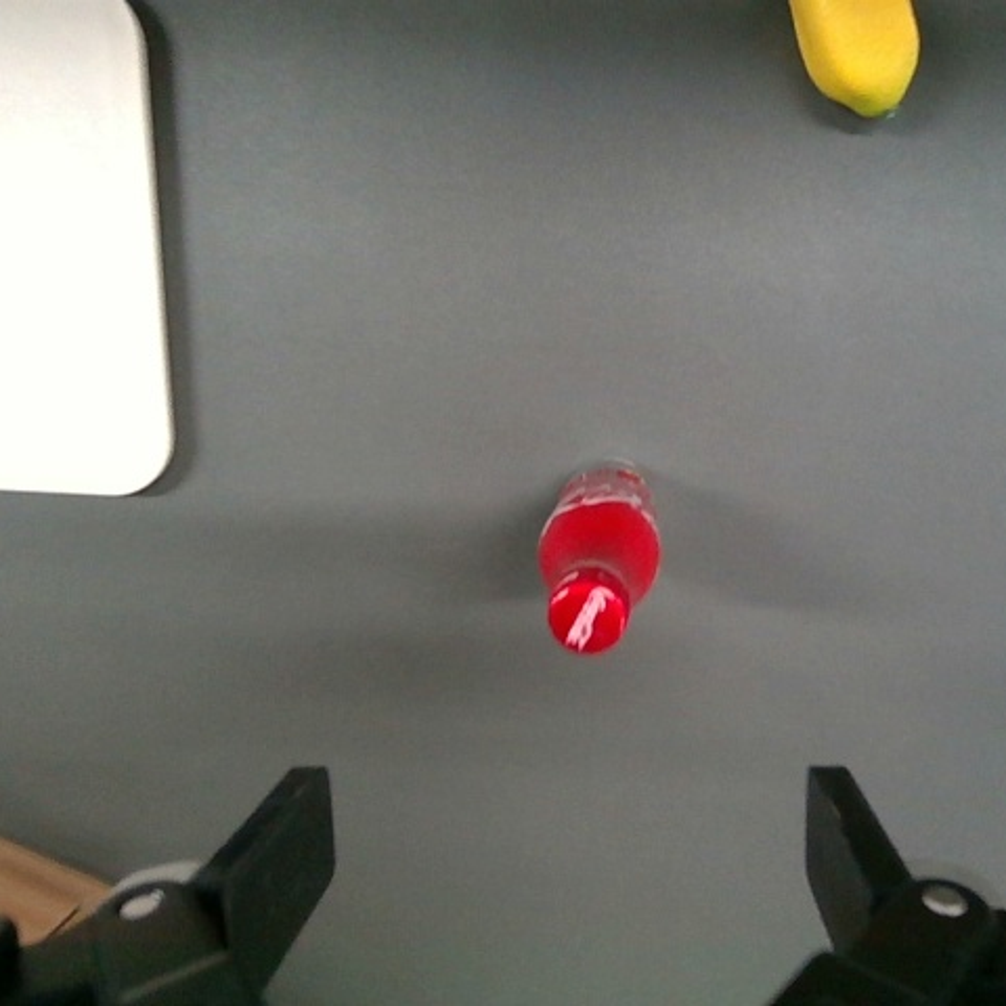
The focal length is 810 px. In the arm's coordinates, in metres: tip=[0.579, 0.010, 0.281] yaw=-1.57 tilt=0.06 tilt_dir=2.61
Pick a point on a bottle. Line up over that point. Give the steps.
Bottle: at (598, 550)
Going straight down, the gripper lands at: (593, 603)
Offset right in the image ~ 0.001 m
Offset up in the image ~ 0.011 m
Image right, in the arm's axes = (cos(yaw), sin(yaw)) = (cos(-1.57), sin(-1.57)) = (0.001, -1.000)
Image up, in the arm's axes = (-sin(yaw), cos(yaw)) = (1.000, 0.001)
Move = offset right * image right + offset up * image up = 0.001 * (0.001, -1.000) + 0.011 * (1.000, 0.001) = (0.011, -0.001) m
Target = tip + move = (0.579, 0.010) + (0.011, -0.001) = (0.590, 0.009) m
Length of the move = sqrt(0.011**2 + (-0.001)**2) = 0.011 m
Already lined up (within 0.02 m)? 0.011 < 0.02, so yes
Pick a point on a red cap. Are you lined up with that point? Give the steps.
Red cap: at (589, 602)
Going straight down, the gripper lands at: (593, 603)
Offset right in the image ~ -0.001 m
Offset up in the image ~ 0.001 m
Image right, in the arm's axes = (cos(yaw), sin(yaw)) = (cos(-1.57), sin(-1.57)) = (0.001, -1.000)
Image up, in the arm's axes = (-sin(yaw), cos(yaw)) = (1.000, 0.001)
Move = offset right * image right + offset up * image up = -0.001 * (0.001, -1.000) + 0.001 * (1.000, 0.001) = (0.001, 0.001) m
Target = tip + move = (0.579, 0.010) + (0.001, 0.001) = (0.580, 0.011) m
Length of the move = sqrt(0.001**2 + 0.001**2) = 0.001 m
Lined up (within 0.02 m)? 0.001 < 0.02, so yes
